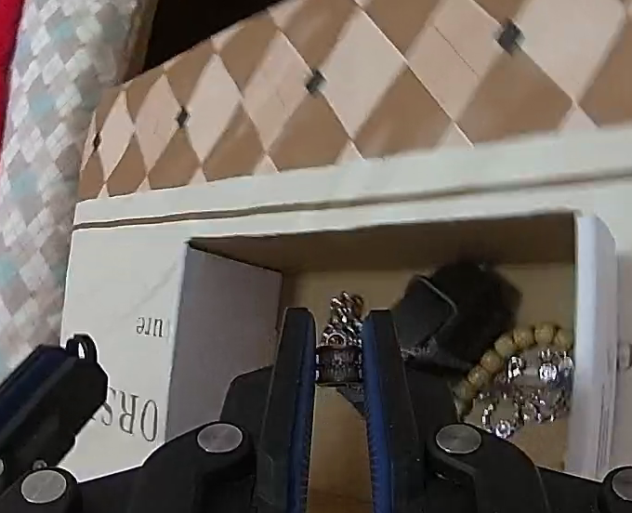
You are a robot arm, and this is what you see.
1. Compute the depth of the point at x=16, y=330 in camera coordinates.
50.0 cm
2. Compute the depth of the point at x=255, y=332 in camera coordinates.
29.3 cm
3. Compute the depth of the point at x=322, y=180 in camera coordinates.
30.9 cm
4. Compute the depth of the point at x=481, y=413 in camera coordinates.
23.0 cm
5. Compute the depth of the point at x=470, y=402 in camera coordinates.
23.2 cm
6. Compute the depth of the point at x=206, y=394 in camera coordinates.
26.5 cm
